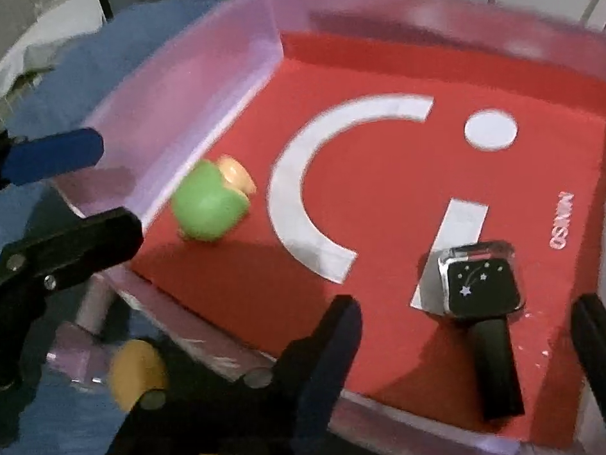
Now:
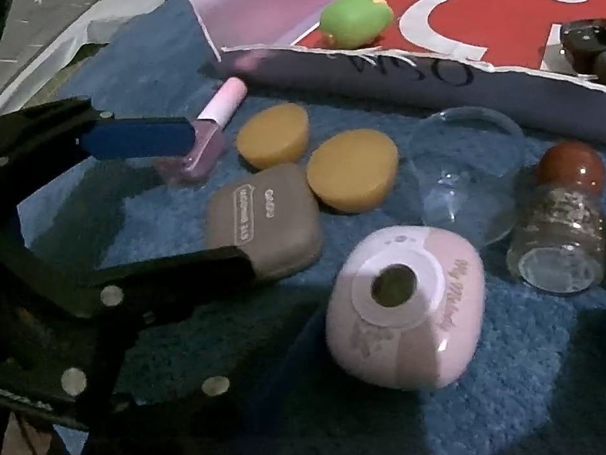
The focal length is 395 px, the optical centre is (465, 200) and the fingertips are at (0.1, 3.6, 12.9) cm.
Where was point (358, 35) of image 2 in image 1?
[208, 236]
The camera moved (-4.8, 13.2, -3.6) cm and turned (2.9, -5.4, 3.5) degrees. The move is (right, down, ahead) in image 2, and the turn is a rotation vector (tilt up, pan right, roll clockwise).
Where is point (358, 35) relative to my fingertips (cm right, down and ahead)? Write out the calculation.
Match in image 1: (208, 236)
Lens distortion: too large to triangulate
Depth by eye: about 21.6 cm
Right of the camera: about -6.4 cm
Down from the camera: about -9.9 cm
Offset = (right, down, depth) - fingertips = (-6.4, -9.9, 21.6) - (0.1, 3.6, 12.9) = (-6.5, -13.5, 8.7) cm
Between the fingers? no
